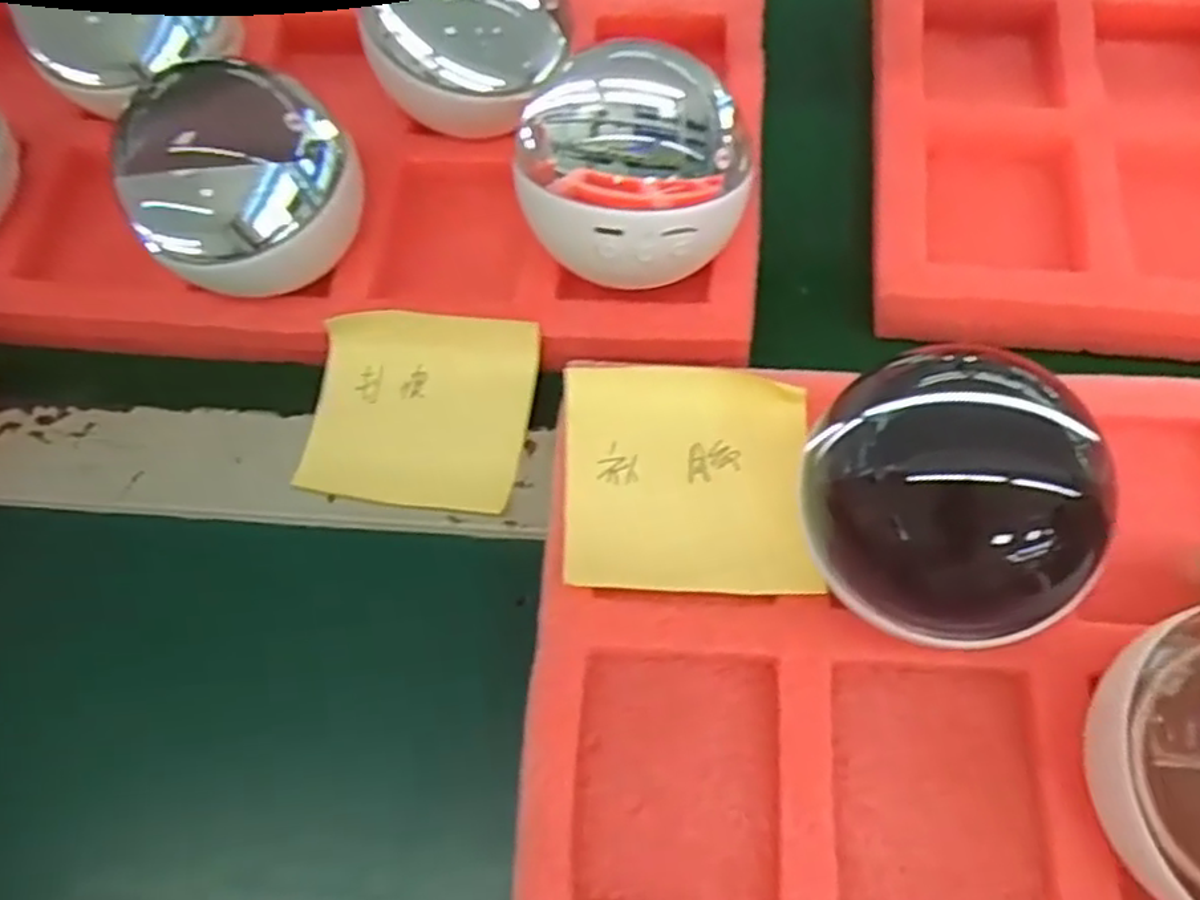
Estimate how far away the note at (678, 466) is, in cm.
26.4
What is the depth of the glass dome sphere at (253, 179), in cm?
29.7
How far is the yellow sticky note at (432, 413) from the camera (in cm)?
29.6
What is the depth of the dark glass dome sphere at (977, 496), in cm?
22.4
